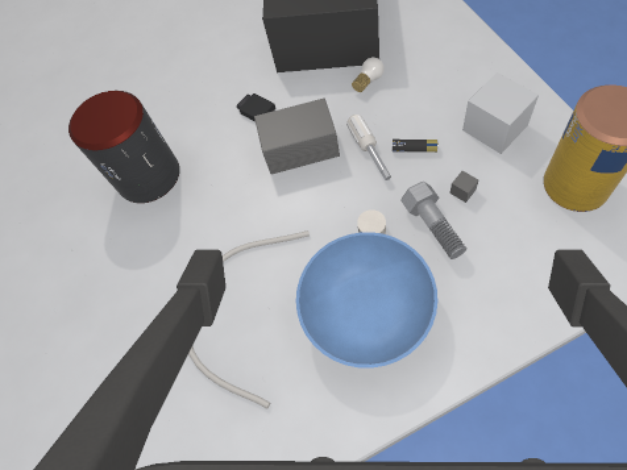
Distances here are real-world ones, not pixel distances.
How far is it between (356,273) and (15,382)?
0.34 metres

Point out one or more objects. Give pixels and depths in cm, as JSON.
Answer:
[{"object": "battery", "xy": [415, 145], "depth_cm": 56.2}, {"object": "can", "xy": [599, 146], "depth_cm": 42.1}, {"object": "block", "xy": [464, 186], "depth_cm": 52.3}, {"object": "bowl", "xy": [366, 299], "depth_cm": 50.2}, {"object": "bolt", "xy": [432, 217], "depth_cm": 50.8}, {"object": "screwdriver", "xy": [366, 141], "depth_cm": 56.5}]

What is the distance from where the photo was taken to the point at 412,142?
56.3cm

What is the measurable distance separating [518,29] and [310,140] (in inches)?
53.39

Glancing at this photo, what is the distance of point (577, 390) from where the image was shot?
111.2 centimetres

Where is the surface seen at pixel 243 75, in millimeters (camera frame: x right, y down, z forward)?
(-90, -205, 660)

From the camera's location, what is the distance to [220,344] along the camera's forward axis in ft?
1.66

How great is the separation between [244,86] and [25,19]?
1.240 ft

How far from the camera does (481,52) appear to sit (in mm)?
627

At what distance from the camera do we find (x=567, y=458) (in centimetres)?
106.0

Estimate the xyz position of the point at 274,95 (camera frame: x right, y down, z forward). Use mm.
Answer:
(-48, -174, 638)

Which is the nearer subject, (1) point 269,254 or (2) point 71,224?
(1) point 269,254

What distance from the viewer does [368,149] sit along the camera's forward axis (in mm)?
569

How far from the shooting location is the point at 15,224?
0.60 meters

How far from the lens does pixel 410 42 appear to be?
64.9cm

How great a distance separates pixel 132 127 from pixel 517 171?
0.40m
